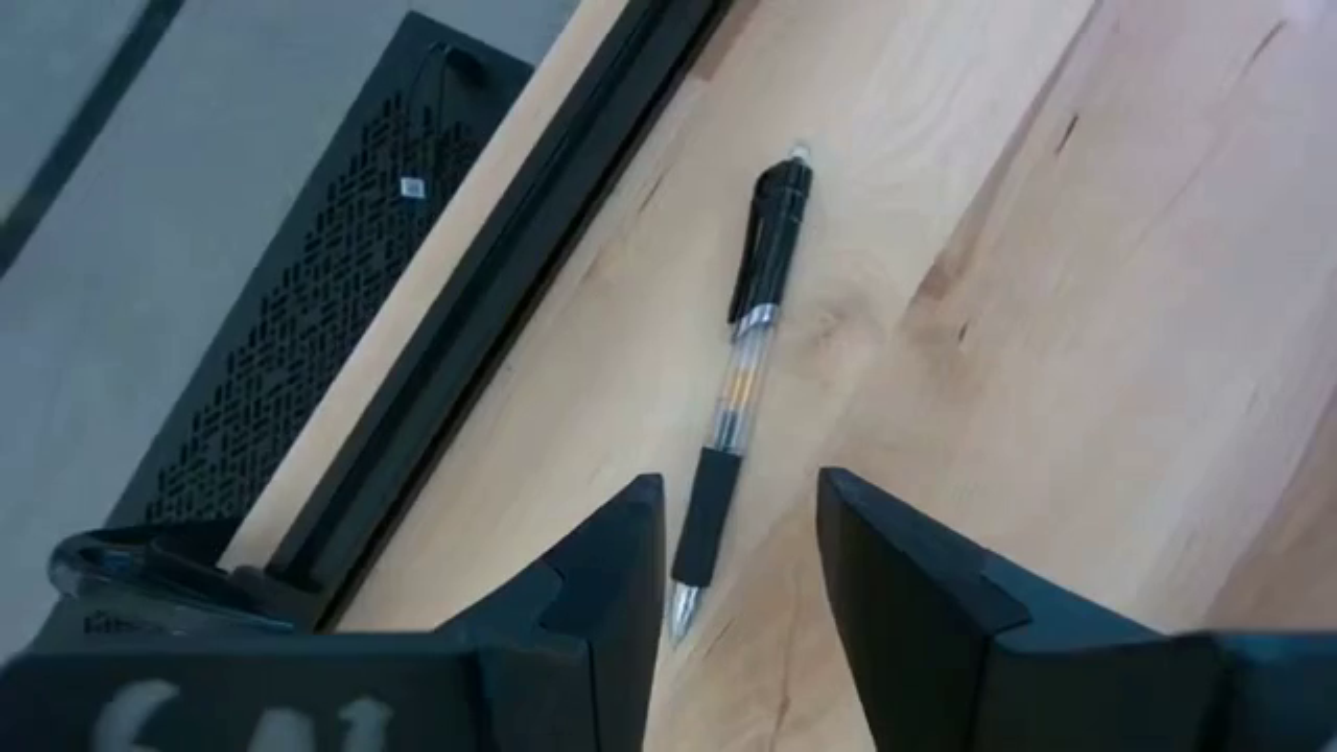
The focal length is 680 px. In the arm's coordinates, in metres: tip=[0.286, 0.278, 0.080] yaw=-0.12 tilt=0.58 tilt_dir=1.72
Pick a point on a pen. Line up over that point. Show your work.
Pen: at (782, 186)
Spot straight below the gripper: (763, 510)
Gap right in the image: about 0.009 m
Gap up in the image: about 0.091 m
Image right, in the arm's axes = (cos(yaw), sin(yaw)) = (cos(-0.12), sin(-0.12)) = (0.993, -0.120)
Image up, in the arm's axes = (-sin(yaw), cos(yaw)) = (0.120, 0.993)
Move = gap right * image right + gap up * image up = 0.009 * (0.993, -0.120) + 0.091 * (0.120, 0.993) = (0.020, 0.089) m
Goal = tip + move = (0.286, 0.278) + (0.020, 0.089) = (0.306, 0.367) m
Distance to move = sqrt(0.020^2 + 0.089^2) = 0.091 m
Lined up before the move (within 0.02 m)? 0.091 >= 0.02, so no
